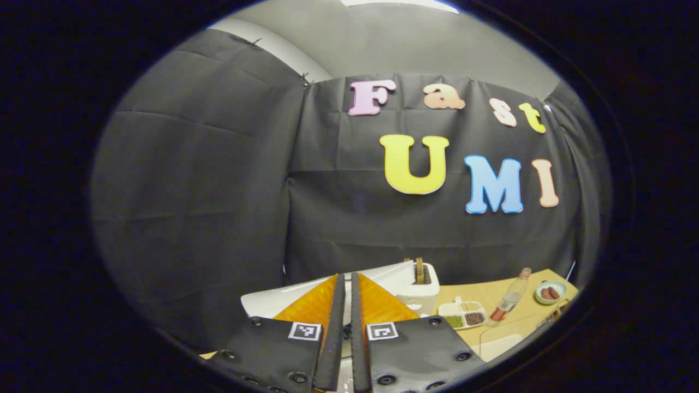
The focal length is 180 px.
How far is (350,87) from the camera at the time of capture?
977 mm

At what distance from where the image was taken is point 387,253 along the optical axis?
0.807 m

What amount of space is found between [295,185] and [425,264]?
822 millimetres

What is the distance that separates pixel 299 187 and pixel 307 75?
3.771ft

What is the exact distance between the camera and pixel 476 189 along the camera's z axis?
677 mm

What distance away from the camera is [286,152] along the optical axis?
99.8cm

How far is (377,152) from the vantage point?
853mm

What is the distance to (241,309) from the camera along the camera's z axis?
1.976ft

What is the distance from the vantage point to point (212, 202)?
57.1cm

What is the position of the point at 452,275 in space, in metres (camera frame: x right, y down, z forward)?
(0.522, 0.443, 0.695)

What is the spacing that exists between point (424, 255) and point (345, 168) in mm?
638

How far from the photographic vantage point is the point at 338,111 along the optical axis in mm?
966

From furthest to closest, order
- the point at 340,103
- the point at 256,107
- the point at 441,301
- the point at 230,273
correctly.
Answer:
1. the point at 340,103
2. the point at 256,107
3. the point at 230,273
4. the point at 441,301

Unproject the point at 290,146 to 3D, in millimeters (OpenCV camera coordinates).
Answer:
(-382, -383, 1027)

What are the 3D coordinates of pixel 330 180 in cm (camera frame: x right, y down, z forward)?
(-10.8, -11.0, 91.7)

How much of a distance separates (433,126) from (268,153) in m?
0.917

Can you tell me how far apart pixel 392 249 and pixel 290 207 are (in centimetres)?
62.8

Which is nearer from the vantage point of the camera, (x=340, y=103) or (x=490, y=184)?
(x=490, y=184)

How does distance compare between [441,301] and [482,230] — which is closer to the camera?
[441,301]

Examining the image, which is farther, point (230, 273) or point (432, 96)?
point (432, 96)

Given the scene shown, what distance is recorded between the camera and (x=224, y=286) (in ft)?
1.835

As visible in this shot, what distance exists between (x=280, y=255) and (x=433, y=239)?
85.8cm

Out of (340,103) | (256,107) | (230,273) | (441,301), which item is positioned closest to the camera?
(441,301)
